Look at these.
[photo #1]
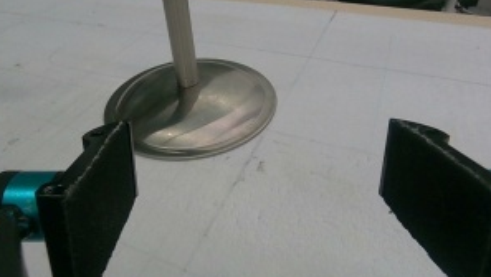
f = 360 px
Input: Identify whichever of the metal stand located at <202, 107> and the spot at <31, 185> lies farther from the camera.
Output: metal stand located at <202, 107>
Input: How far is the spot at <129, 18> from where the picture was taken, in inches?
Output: 18.4
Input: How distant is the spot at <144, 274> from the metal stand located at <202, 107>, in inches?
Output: 5.5
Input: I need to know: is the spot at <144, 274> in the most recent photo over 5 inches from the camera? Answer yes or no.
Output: yes
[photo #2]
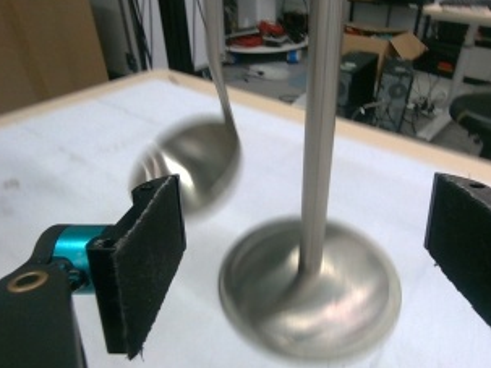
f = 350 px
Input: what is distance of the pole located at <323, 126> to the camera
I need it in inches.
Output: 8.3
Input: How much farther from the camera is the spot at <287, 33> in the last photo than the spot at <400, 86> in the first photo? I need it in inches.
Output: 108.7
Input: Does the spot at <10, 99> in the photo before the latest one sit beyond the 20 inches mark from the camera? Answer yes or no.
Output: no
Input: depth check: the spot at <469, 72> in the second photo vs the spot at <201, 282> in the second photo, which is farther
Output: spot at <469, 72> in the second photo
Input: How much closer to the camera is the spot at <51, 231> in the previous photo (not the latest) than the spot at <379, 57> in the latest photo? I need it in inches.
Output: 72.0
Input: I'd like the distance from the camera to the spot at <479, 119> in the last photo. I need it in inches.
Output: 38.6
